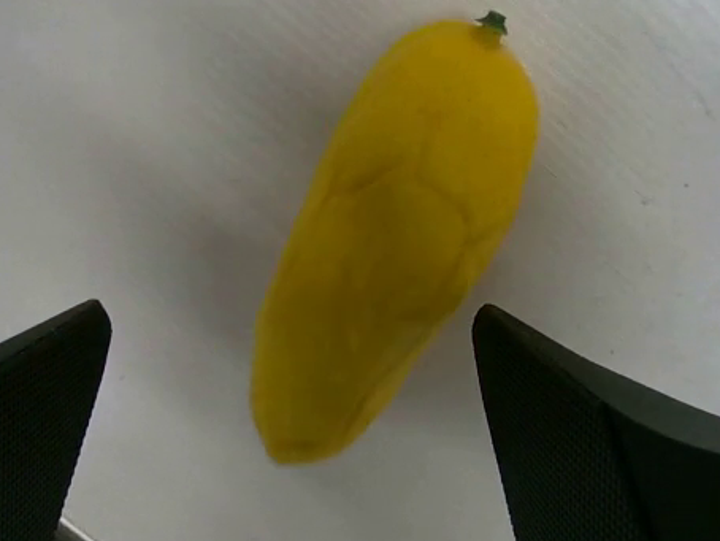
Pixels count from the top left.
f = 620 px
1. Quick one: depth of pixel (463, 78), in inches?
around 5.2 inches
2. What distance separates pixel (614, 100) from the camera, in inches?
around 5.5 inches
3. In three-dimensional space, how far apart are pixel (463, 78) and pixel (574, 329), in inches?
around 3.0 inches
4. Quick one: depth of pixel (449, 191), in inches?
around 5.3 inches
5. How far into the scene is pixel (478, 422), counting from the camera, in inches?
around 7.6 inches
6. Length of the straight line joining pixel (641, 146) and pixel (478, 422), in inches?
around 3.7 inches
7. Need to know the nearer one: pixel (574, 329) or pixel (641, 146).
pixel (641, 146)
